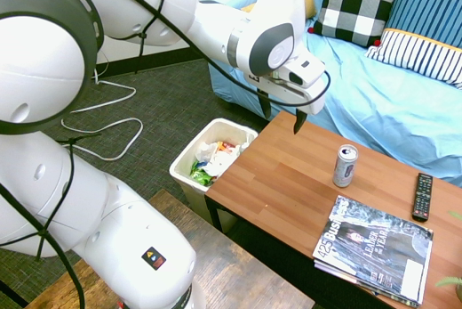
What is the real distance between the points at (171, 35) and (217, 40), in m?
0.218
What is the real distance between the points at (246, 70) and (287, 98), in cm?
17.9
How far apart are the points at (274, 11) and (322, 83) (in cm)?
18.8
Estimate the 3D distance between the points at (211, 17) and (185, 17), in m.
0.233
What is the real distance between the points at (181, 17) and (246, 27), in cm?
21.2
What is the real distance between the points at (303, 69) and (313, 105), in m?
0.078
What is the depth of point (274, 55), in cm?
57.8
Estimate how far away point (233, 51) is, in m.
0.578
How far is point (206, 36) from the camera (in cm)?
59.7
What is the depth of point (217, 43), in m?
0.591
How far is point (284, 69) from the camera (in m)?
0.676
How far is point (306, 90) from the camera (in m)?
0.690
